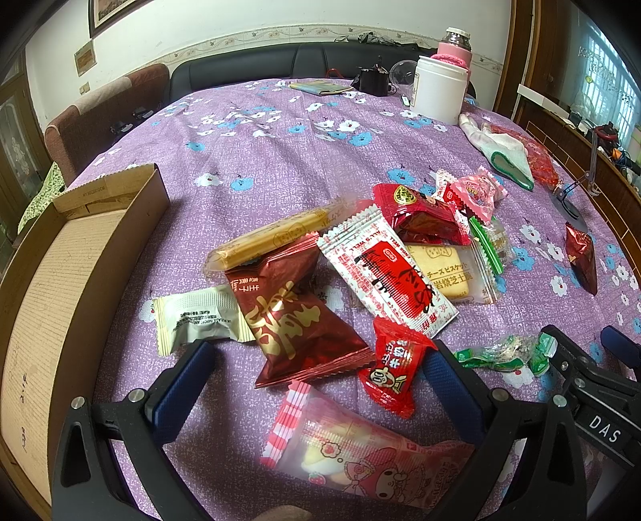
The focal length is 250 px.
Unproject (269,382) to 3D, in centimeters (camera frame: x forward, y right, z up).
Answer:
(9.4, -2.1, -4.7)

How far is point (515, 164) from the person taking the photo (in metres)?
0.20

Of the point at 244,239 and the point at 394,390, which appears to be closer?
the point at 394,390

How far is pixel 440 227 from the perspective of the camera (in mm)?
135

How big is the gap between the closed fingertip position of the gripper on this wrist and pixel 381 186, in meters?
0.09

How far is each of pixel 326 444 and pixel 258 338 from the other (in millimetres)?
48

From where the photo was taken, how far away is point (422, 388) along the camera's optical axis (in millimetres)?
99

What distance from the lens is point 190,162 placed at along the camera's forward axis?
216mm

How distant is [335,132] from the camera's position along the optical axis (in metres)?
0.25

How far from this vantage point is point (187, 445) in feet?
0.26

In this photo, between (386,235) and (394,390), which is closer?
(394,390)

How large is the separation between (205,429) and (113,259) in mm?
112

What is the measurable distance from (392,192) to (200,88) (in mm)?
1564

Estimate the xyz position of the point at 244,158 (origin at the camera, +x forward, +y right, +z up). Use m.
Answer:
(0.213, -0.072, 0.107)

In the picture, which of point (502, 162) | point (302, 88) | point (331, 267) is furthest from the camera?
point (302, 88)

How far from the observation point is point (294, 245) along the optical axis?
12.0 centimetres

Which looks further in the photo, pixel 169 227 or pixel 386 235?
pixel 169 227

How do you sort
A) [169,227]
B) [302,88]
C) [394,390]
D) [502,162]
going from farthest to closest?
[302,88] > [502,162] > [169,227] > [394,390]

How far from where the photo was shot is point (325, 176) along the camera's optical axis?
0.19 metres

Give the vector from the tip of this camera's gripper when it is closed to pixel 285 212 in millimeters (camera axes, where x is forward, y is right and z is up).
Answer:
(36, -23, 74)

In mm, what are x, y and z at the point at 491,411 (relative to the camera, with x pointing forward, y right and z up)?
(53, 54, -44)

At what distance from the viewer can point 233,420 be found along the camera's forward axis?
0.09m

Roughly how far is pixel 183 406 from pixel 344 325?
0.08m

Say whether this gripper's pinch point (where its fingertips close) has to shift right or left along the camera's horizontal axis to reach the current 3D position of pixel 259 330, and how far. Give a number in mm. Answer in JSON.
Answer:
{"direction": "left", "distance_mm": 23}

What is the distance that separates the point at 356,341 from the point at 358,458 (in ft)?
0.16

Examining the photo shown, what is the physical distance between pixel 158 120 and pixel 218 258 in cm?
47.0

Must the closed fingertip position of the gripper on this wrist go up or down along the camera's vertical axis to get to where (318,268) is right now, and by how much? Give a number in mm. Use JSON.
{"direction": "up", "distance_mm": 35}
